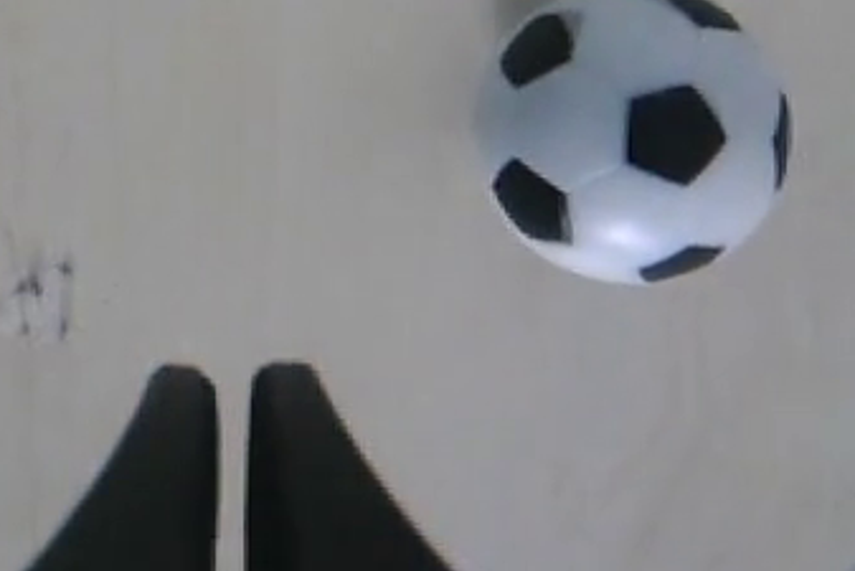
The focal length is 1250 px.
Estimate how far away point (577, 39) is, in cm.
13.9
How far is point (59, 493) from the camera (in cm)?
17.4
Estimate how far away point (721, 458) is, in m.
0.179
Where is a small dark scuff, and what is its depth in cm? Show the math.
Location: (36, 298)
Edge pixels: (30, 337), (35, 256)
Span in pixels = √((35 - 30)² + (337 - 256)²) = 81 px
True span ≈ 1.1 cm
Distance from the camera = focal length × true span / span in pixels = 1250 × 1.1 / 81 = 17.0 cm
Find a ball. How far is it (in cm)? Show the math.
Location: (633, 133)
Edge pixels: (480, 133), (790, 133)
Span in pixels = 790 - 480 = 310 px
True span ≈ 3.3 cm
Distance from the camera = focal length × true span / span in pixels = 1250 × 3.3 / 310 = 13.3 cm
